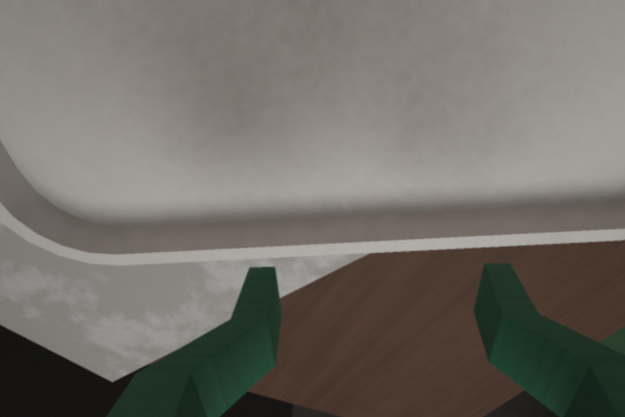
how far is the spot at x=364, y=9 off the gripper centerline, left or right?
left 0.004 metres

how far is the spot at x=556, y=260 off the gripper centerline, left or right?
right 0.086 metres

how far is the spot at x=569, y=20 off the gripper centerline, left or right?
right 0.057 metres

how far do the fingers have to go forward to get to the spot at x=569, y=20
0.045 metres

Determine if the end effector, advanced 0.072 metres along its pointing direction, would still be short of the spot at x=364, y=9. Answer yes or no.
no

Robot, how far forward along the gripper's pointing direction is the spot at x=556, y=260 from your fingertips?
0.054 metres

